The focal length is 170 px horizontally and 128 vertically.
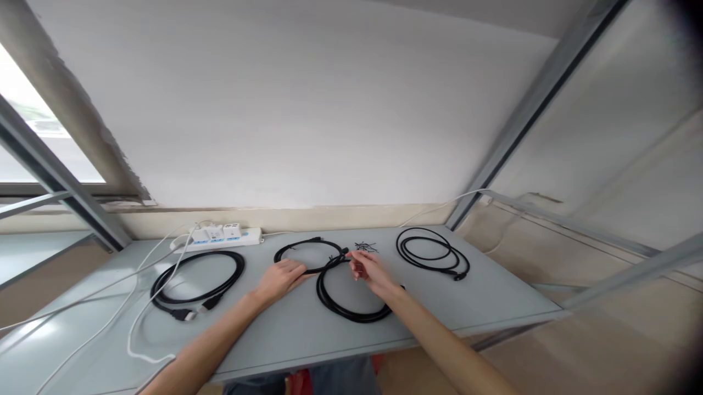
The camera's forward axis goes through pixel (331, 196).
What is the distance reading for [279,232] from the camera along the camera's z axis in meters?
0.627

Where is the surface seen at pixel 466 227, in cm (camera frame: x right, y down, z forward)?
(60.1, 18.3, 77.6)

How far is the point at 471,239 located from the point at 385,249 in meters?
0.509

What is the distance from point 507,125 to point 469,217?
1.551 ft

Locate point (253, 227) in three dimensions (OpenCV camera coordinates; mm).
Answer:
(-265, 137, 595)

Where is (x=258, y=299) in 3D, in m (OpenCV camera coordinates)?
(-0.141, 0.264, 0.338)

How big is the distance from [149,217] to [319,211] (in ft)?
1.708

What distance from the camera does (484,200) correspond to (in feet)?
2.307

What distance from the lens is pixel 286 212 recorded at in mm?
583

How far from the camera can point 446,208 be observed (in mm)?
671

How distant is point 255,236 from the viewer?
551mm

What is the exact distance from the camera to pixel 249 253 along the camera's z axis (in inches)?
20.16

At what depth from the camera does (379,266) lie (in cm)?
37.5

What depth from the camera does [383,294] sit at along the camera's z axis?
1.142 ft

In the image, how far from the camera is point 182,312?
1.136 feet

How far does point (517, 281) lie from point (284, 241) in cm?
66.7

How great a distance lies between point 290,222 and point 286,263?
24.4 cm
